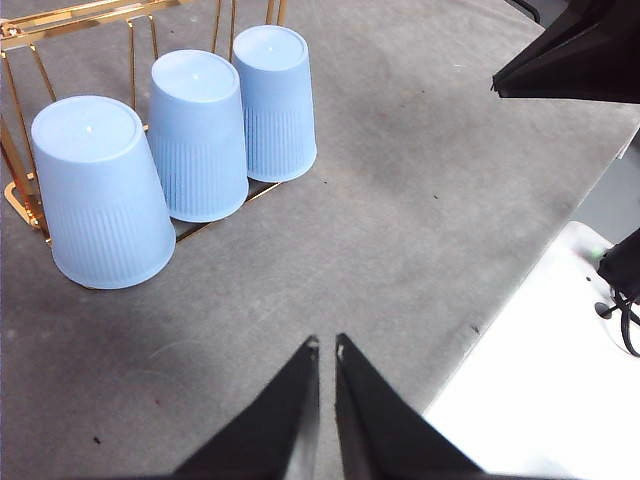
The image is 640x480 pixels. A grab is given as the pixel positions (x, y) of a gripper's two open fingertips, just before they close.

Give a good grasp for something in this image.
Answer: [[18, 188], [173, 171]]

